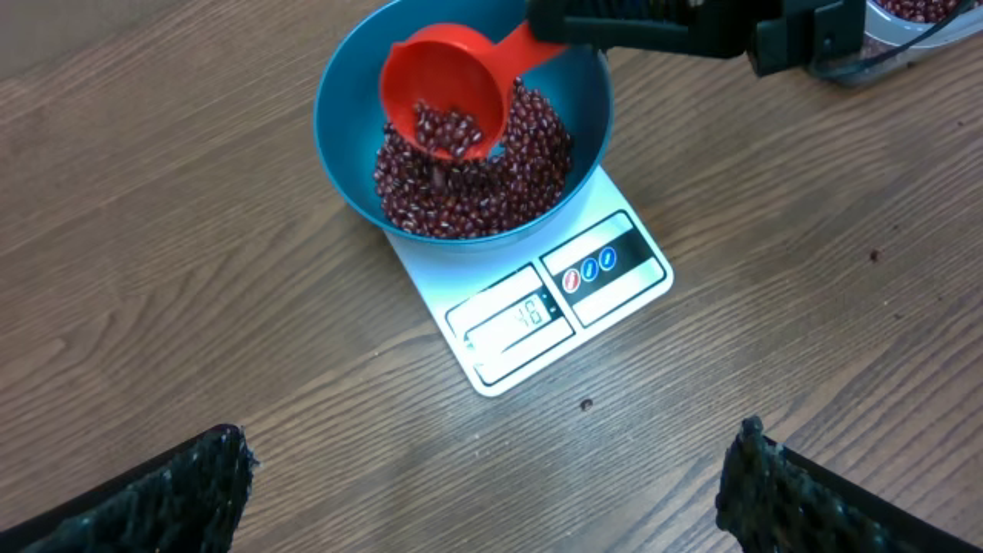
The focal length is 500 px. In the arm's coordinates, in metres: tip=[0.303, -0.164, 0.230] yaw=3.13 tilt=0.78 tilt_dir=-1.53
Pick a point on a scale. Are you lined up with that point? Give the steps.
Scale: at (441, 288)
Going straight down, the gripper lands at: (509, 447)
Offset right in the picture ≈ -0.044 m
Offset up in the picture ≈ 0.099 m
Picture right, in the arm's axes = (cos(yaw), sin(yaw)) = (cos(3.13), sin(3.13)) = (-1.000, 0.012)
Picture up, in the arm's axes = (-sin(yaw), cos(yaw)) = (-0.012, -1.000)
Move = offset right × picture right + offset up × picture up = -0.044 × (-1.000, 0.012) + 0.099 × (-0.012, -1.000) = (0.043, -0.100) m
New position = tip + move = (0.303, -0.164) + (0.043, -0.100) = (0.346, -0.264) m
Length of the move = √(0.043² + (-0.100)²) = 0.109 m
Lined up (within 0.02 m)? 0.109 ≥ 0.02, so no
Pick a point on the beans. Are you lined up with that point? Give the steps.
Beans: at (515, 183)
Going straight down, the gripper lands at: (509, 447)
Offset right in the picture ≈ 0.005 m
Offset up in the picture ≈ 0.158 m
Picture right, in the arm's axes = (cos(yaw), sin(yaw)) = (cos(3.13), sin(3.13)) = (-1.000, 0.012)
Picture up, in the arm's axes = (-sin(yaw), cos(yaw)) = (-0.012, -1.000)
Move = offset right × picture right + offset up × picture up = 0.005 × (-1.000, 0.012) + 0.158 × (-0.012, -1.000) = (-0.007, -0.158) m
New position = tip + move = (0.303, -0.164) + (-0.007, -0.158) = (0.296, -0.322) m
Length of the move = √((-0.007)² + (-0.158)²) = 0.158 m
Lined up (within 0.02 m)? 0.158 ≥ 0.02, so no
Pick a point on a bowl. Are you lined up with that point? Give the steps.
Bowl: at (346, 94)
Going straight down, the gripper lands at: (509, 447)
Offset right in the picture ≈ -0.096 m
Offset up in the picture ≈ 0.201 m
Picture right, in the arm's axes = (cos(yaw), sin(yaw)) = (cos(3.13), sin(3.13)) = (-1.000, 0.012)
Picture up, in the arm's axes = (-sin(yaw), cos(yaw)) = (-0.012, -1.000)
Move = offset right × picture right + offset up × picture up = -0.096 × (-1.000, 0.012) + 0.201 × (-0.012, -1.000) = (0.094, -0.202) m
New position = tip + move = (0.303, -0.164) + (0.094, -0.202) = (0.397, -0.366) m
Length of the move = √(0.094² + (-0.202)²) = 0.223 m
Lined up (within 0.02 m)? 0.223 ≥ 0.02, so no
